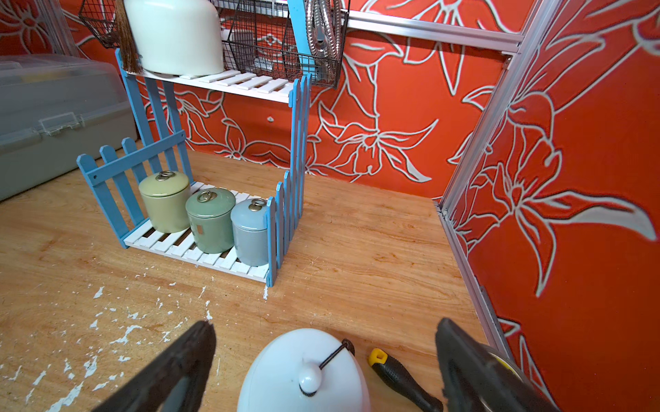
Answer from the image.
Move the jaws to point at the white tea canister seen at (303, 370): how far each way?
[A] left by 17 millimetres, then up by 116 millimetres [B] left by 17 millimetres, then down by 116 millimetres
[B] left by 17 millimetres, then down by 116 millimetres
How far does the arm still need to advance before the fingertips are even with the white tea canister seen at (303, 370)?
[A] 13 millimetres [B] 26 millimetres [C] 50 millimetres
[C] 50 millimetres
